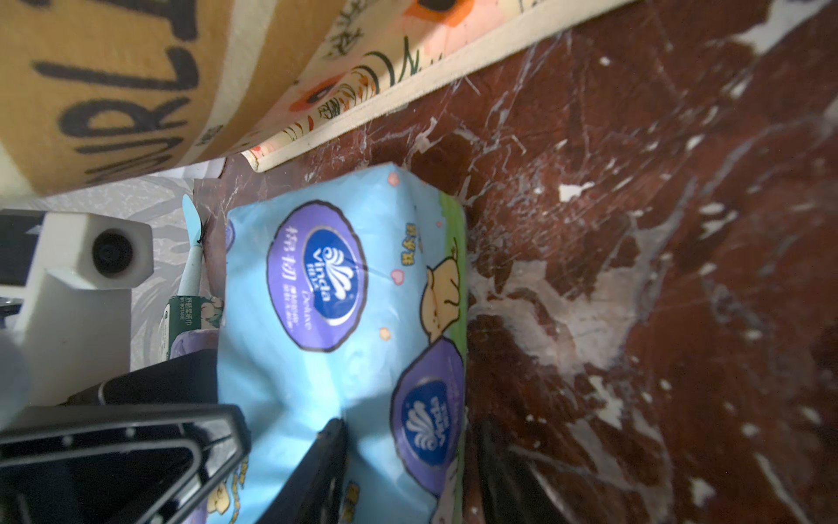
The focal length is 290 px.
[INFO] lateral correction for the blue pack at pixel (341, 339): left
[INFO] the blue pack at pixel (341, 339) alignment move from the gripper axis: left: 0.021 meters; up: 0.029 meters
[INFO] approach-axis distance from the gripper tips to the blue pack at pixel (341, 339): 0.008 meters
